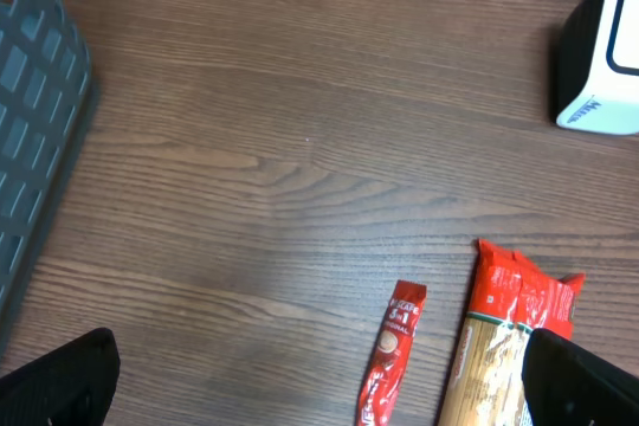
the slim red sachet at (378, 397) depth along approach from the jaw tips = 5 in
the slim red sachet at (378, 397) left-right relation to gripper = right
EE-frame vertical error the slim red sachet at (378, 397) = down: 8 in
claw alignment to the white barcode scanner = right: 10 in, then up: 2 in
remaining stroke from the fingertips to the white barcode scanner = 11 in
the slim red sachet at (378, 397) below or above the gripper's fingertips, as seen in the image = below
